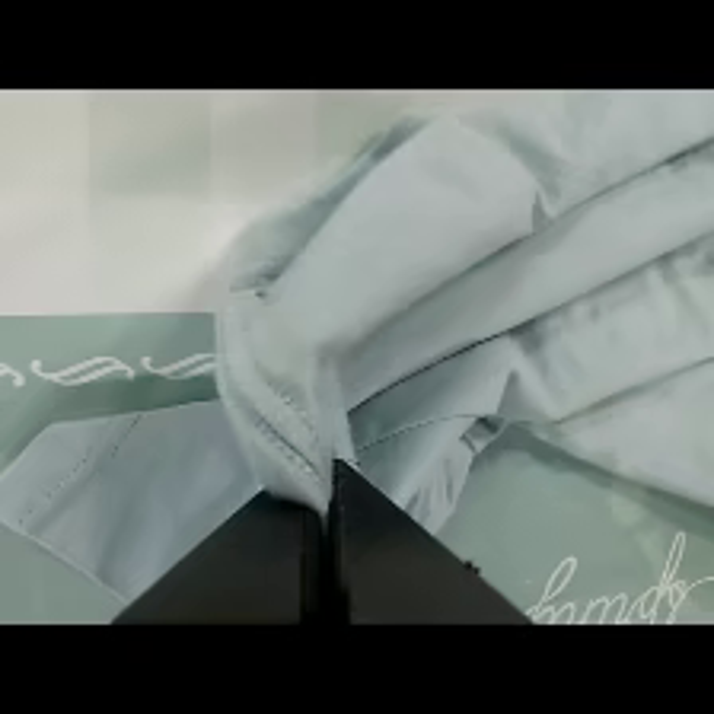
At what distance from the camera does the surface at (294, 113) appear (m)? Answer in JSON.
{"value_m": 0.27}
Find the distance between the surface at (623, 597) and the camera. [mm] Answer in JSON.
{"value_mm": 340}
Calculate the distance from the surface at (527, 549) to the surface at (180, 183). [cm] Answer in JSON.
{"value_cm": 20}
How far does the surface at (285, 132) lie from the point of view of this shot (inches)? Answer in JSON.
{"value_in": 11}
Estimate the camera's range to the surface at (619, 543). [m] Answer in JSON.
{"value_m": 0.34}
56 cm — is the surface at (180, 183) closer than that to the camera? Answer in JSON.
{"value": true}
